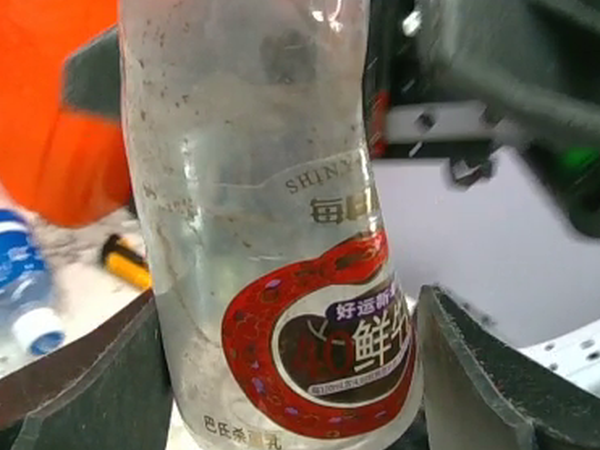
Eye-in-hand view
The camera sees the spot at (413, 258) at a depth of 80.8 centimeters.
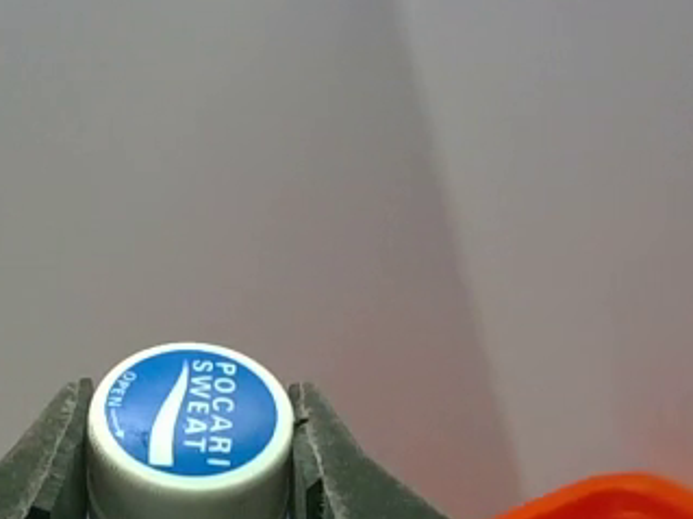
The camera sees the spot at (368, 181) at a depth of 64.8 centimeters.
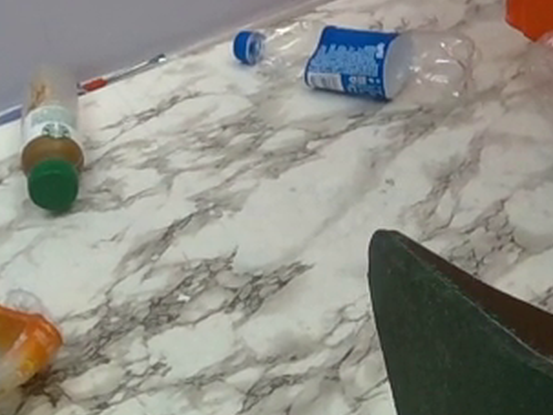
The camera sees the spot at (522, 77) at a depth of 65.4 centimeters.
